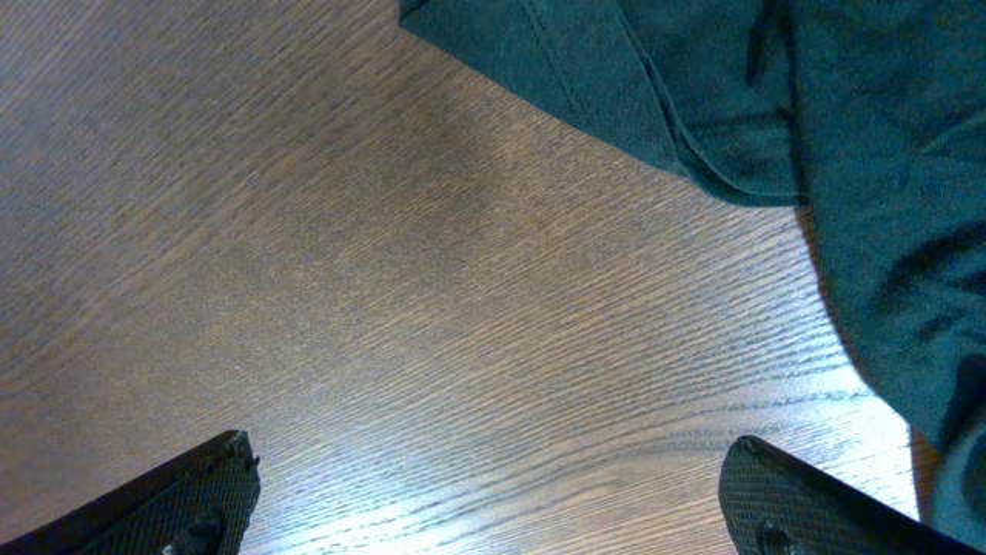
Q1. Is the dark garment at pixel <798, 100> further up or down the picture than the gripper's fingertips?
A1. up

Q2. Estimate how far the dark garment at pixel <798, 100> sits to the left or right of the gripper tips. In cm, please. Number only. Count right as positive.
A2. 9.3

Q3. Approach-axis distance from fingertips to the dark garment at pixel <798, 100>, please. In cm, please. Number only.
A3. 8.6

